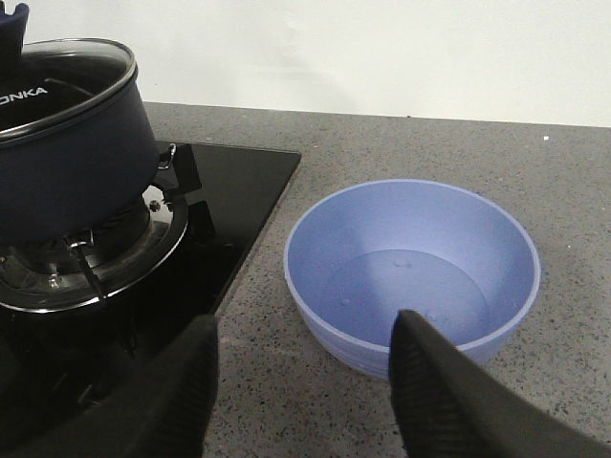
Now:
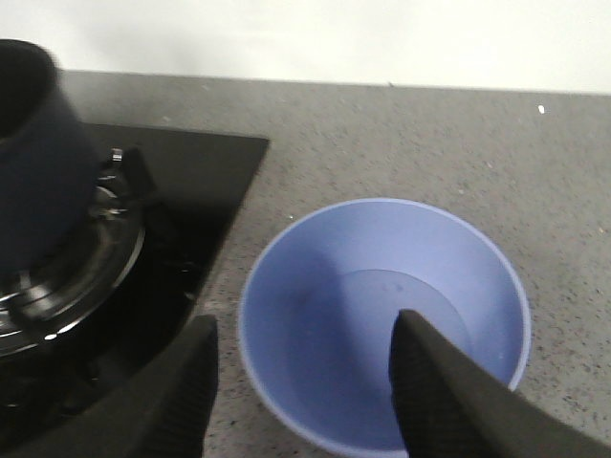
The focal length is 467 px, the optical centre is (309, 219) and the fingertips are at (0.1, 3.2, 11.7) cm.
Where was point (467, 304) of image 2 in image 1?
[483, 275]
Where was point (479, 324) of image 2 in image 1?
[495, 290]
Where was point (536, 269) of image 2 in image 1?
[546, 259]
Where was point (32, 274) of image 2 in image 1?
[94, 237]
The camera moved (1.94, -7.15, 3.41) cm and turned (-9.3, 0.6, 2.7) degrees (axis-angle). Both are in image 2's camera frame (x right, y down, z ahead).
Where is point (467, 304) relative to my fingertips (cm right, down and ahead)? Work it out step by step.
In image 1: (483, 275)
Lens distortion: small
With the camera's turn undone = (483, 275) rotated by (9.3, -0.6, -2.7) degrees = (477, 191)
Disparity in y = 191 - 304 = -113 px
Pixels from centre = 191 - 219 = -28 px
Depth = (focal length * move down - pixels from centre * move ahead) / disparity = (467 * (-7.15) - (-28) * 3.41) / (-113) = (-3339.05 - (-95.48)) / (-113) = -3243.57 / (-113) = 28.7 cm
Right of the camera = (x - centre x) * depth / focal length = (467 - 309) * 28.7 / 467 = 9.7 cm
Down from the camera = (y - centre y) * depth / focal length = (304 - 219) * 28.7 / 467 = 5.2 cm
From the fingertips = (right, down, depth) - fingertips = (9.7, 5.2, 28.7) - (0.1, 3.2, 11.7) = (9.6, 2.0, 17.0) cm
Between the fingers? no
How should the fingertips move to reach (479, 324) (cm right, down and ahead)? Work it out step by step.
In image 1: (495, 290)
Lens distortion: small
With the camera's turn undone = (495, 290) rotated by (9.3, -0.6, -2.7) degrees = (489, 205)
Disparity in y = 205 - 324 = -119 px
Pixels from centre = 205 - 219 = -14 px
Depth = (focal length * move down - pixels from centre * move ahead) / disparity = (467 * (-7.15) - (-14) * 3.41) / (-119) = (-3339.05 - (-47.74)) / (-119) = -3291.31 / (-119) = 27.7 cm
Right of the camera = (x - centre x) * depth / focal length = (479 - 309) * 27.7 / 467 = 10.1 cm
Down from the camera = (y - centre y) * depth / focal length = (324 - 219) * 27.7 / 467 = 6.2 cm
From the fingertips = (right, down, depth) - fingertips = (10.1, 6.2, 27.7) - (0.1, 3.2, 11.7) = (10.0, 3.0, 16.0) cm
Between the fingers? no
